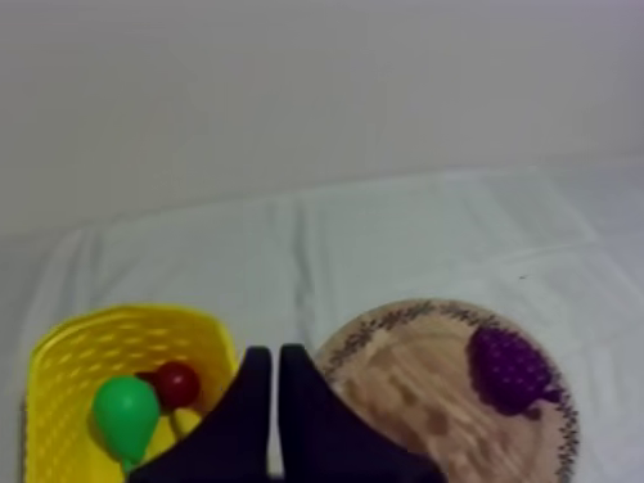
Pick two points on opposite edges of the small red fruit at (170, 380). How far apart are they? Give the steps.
Real span ≈ 4.8 cm
Opposite edges: (164, 365), (181, 408)
Span in the image = √((181 − 164)² + (408 − 365)²) = 46 px
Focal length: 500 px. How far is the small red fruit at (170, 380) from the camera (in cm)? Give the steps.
Distance from the camera = focal length × real span / span in the image = 500 × 4.8 / 46 = 52.2 cm
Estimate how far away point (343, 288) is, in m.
0.633
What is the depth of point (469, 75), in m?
0.687
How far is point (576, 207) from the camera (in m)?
0.714
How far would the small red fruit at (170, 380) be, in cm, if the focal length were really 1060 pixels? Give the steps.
Distance from the camera = focal length × real span / span in the image = 1060 × 4.8 / 46 = 110.6 cm
